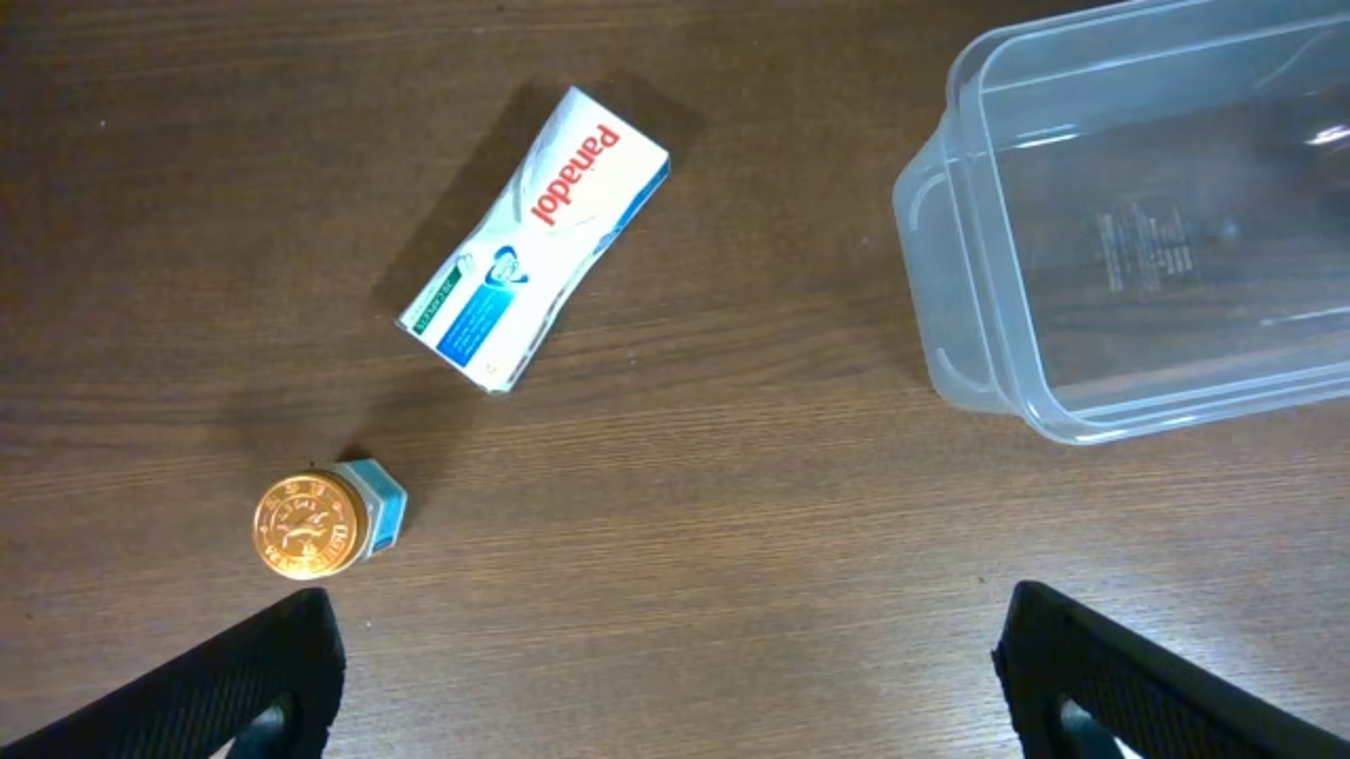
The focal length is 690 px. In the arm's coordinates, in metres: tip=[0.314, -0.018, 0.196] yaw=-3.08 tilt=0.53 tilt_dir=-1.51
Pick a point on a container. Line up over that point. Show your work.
Container: pixel (1123, 188)
Going straight down, the gripper lands at: (672, 493)
Offset right in the picture ≈ 0.205 m
Offset up in the picture ≈ 0.140 m
Picture right, in the arm's axes = (cos(yaw), sin(yaw)) = (cos(-3.08), sin(-3.08)) = (-0.998, -0.062)
Picture up, in the arm's axes = (-sin(yaw), cos(yaw)) = (0.062, -0.998)
Move = offset right × picture right + offset up × picture up = 0.205 × (-0.998, -0.062) + 0.140 × (0.062, -0.998) = (-0.196, -0.152) m
Target = tip + move = (0.314, -0.018) + (-0.196, -0.152) = (0.118, -0.170) m
Distance to move = √((-0.196)² + (-0.152)²) = 0.248 m
Lined up already (within 0.02 m)? 0.248 ≥ 0.02, so no
